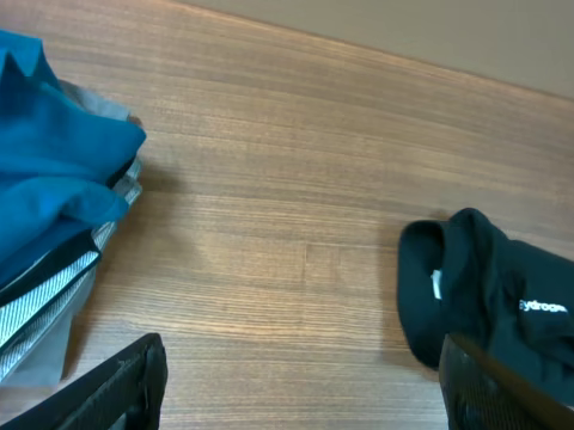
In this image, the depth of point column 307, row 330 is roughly 38.2 cm.
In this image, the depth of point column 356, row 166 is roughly 45.2 cm.
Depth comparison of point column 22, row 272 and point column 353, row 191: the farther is point column 353, row 191.
